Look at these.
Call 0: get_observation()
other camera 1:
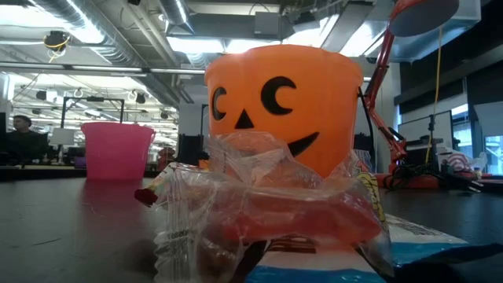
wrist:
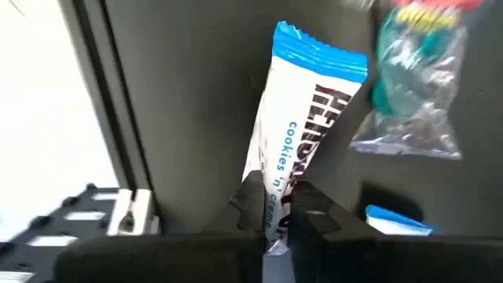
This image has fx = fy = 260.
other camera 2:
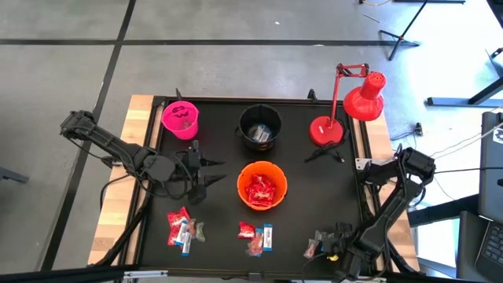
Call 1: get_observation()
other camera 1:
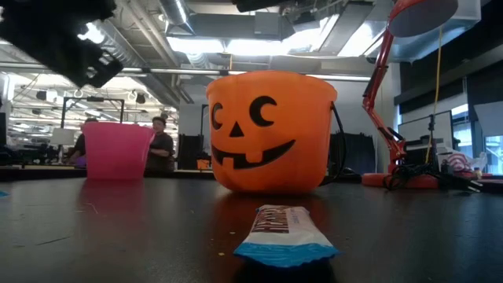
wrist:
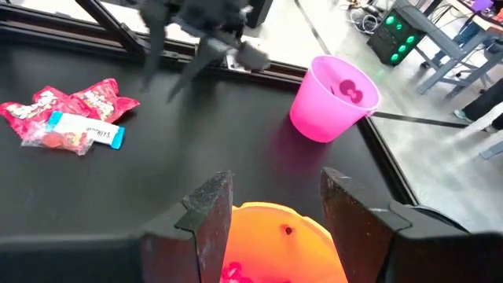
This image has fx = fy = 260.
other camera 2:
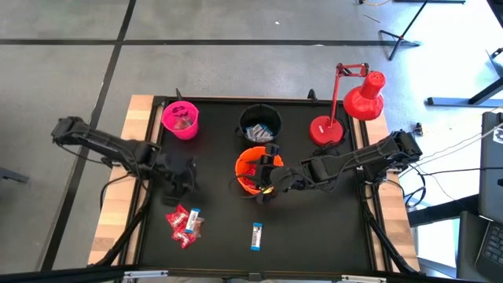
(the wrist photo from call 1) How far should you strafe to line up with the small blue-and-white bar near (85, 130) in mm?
The lateral move that lines the hand up with the small blue-and-white bar near (85, 130) is 234mm to the left.

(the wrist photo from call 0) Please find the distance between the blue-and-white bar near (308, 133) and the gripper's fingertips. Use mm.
Distance from the fingertips to the blue-and-white bar near (308, 133): 43mm.

